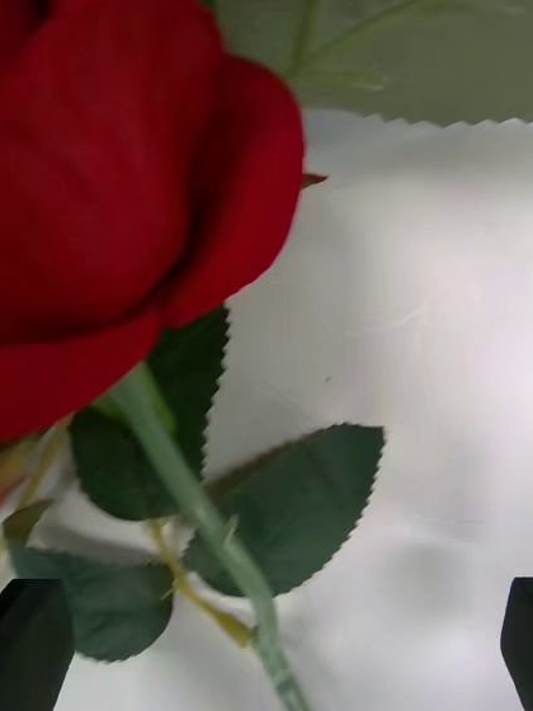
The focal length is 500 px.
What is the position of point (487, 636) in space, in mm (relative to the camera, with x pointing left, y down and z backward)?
(-54, 68, -120)

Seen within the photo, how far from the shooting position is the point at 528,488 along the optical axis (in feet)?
0.372

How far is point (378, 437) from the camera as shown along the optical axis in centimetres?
11.7

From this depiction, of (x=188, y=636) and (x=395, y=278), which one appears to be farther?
(x=188, y=636)

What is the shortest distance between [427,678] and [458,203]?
0.115m

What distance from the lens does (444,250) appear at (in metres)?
0.108

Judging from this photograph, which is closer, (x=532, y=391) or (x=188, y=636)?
(x=532, y=391)

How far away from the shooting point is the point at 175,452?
120 millimetres

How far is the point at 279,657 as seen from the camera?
0.420 ft

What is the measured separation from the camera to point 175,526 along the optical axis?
0.414ft

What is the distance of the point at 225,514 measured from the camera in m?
0.123

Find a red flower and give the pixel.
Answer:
(104,179)

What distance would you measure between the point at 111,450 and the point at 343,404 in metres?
0.057

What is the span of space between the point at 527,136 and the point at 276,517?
102 millimetres

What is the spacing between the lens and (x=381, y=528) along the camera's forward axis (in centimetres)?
11.9

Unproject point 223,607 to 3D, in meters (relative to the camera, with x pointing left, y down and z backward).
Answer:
(0.011, 0.064, -0.128)

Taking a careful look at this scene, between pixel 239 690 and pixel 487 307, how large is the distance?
11.5 centimetres
